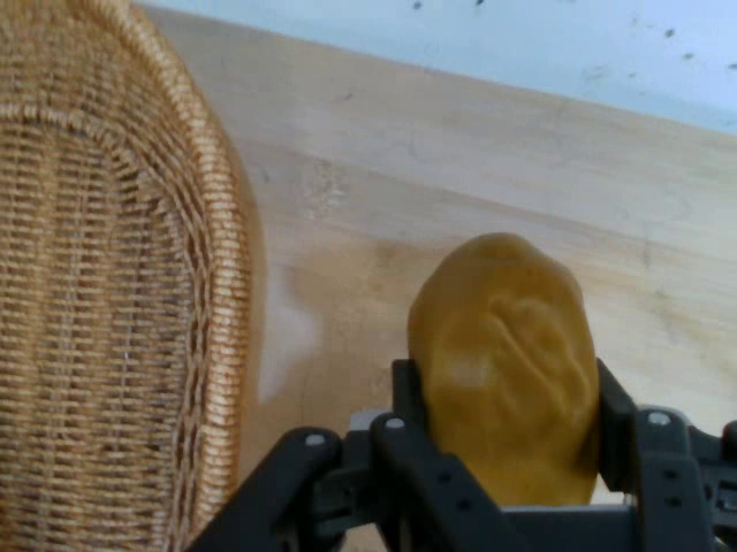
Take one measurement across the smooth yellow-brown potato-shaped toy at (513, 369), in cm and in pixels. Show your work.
True size ≈ 4.0 cm
Edges: (418, 369), (597, 369)
Size in pixels = 597 - 418 = 179 px
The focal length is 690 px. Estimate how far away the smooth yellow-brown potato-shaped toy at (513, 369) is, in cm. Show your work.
Depth = focal length · true size / size in pixels = 690 · 4.0 / 179 = 15.4 cm
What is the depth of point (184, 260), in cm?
27.7
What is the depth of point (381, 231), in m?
0.275
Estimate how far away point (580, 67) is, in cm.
28.2
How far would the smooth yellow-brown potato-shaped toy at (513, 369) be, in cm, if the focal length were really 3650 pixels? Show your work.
Depth = focal length · true size / size in pixels = 3650 · 4.0 / 179 = 81.6 cm
